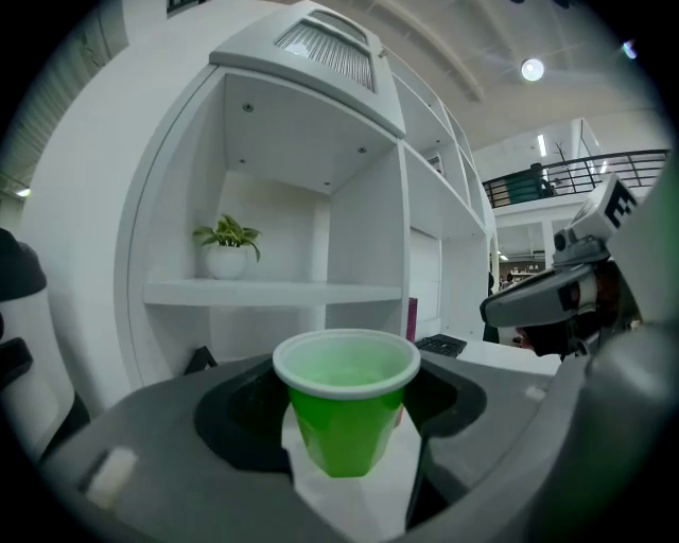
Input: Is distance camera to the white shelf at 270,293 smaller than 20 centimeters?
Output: Yes
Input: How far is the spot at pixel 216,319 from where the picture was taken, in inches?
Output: 13.0 inches
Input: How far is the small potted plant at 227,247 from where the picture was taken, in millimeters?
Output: 176 millimeters
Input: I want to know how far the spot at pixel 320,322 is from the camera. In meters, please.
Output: 0.464 meters
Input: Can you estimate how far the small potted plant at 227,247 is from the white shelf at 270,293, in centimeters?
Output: 11.7 centimeters
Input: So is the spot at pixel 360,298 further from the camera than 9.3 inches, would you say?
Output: No
